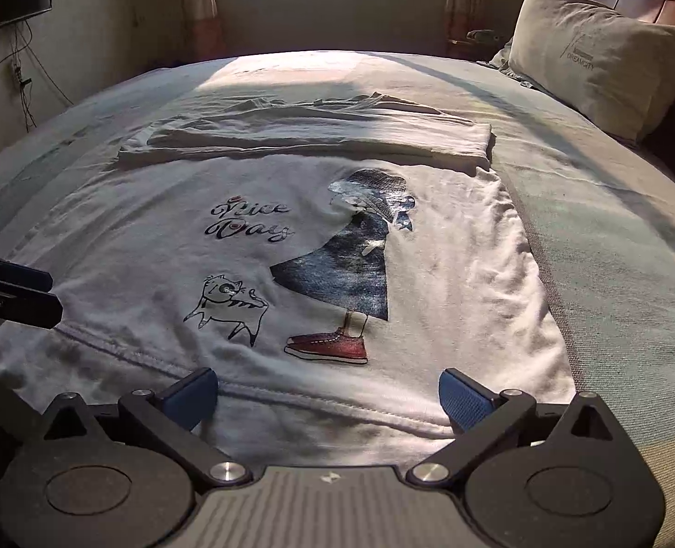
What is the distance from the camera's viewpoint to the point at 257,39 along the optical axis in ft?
6.910

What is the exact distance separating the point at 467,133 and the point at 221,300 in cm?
35.4

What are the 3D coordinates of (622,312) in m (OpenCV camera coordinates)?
(0.192, 0.023, 0.171)

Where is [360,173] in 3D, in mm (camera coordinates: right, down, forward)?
(20, -87, 290)

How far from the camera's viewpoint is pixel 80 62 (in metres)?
1.421

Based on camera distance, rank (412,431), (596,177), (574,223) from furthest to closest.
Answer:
(596,177)
(574,223)
(412,431)

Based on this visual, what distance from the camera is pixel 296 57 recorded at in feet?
3.312

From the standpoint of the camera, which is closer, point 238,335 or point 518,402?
point 518,402

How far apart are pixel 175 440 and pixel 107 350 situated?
132 mm

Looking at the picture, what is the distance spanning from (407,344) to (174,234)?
0.184 meters

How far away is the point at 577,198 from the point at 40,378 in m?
0.467

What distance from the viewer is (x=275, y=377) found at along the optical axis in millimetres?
150

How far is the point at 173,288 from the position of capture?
0.194m

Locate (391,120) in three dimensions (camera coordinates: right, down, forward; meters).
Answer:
(0.067, -0.192, 0.395)

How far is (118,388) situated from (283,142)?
0.290 metres

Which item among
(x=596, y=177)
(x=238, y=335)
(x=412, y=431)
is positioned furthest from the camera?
(x=596, y=177)

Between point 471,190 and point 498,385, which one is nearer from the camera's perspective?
point 498,385

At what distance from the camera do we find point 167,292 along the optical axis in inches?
7.53

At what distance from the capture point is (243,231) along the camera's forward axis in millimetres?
235

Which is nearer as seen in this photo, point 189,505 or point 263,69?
point 189,505

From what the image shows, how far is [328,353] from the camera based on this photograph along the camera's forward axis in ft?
0.527

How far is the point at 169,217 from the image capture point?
0.255 metres

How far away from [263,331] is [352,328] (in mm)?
45
